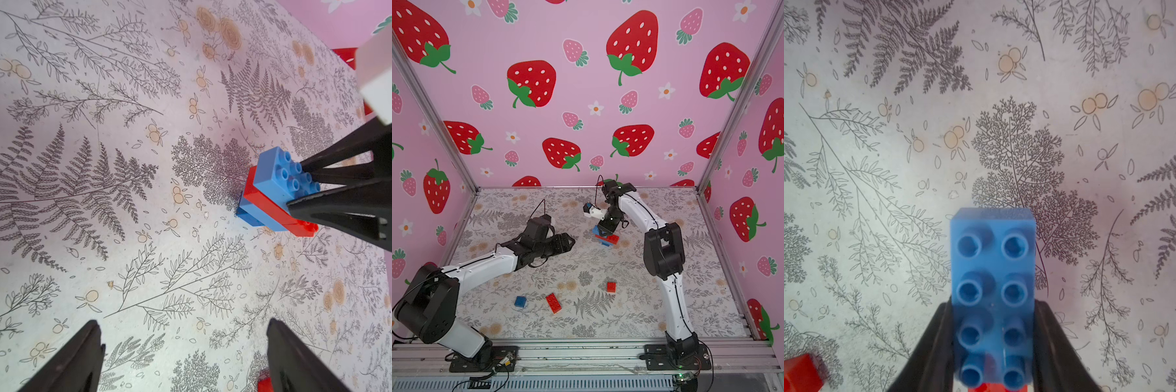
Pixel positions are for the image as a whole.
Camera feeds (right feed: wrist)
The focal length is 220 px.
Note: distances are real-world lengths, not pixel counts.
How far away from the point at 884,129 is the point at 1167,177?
193 mm

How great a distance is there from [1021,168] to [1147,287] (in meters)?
0.121

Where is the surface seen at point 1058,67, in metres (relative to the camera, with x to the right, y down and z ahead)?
(0.050, -0.075, 0.134)

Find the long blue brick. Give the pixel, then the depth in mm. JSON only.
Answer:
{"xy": [992, 272], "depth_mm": 85}

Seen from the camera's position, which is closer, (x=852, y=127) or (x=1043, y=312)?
(x=1043, y=312)

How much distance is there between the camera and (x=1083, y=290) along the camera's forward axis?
160 millimetres

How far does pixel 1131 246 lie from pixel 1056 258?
0.170 feet

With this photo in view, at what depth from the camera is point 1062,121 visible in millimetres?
140

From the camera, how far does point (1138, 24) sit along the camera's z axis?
124mm

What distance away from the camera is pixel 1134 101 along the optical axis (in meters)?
0.132

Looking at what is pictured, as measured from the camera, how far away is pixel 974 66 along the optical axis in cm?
14.1

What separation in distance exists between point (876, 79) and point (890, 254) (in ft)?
0.386

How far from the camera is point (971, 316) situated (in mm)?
85

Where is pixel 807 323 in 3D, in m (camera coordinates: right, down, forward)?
(-0.147, 0.102, 0.199)

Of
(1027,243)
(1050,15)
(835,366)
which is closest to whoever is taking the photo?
(1027,243)

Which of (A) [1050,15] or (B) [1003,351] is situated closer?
(B) [1003,351]

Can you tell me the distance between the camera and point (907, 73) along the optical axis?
148 mm

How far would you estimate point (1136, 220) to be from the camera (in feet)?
0.476
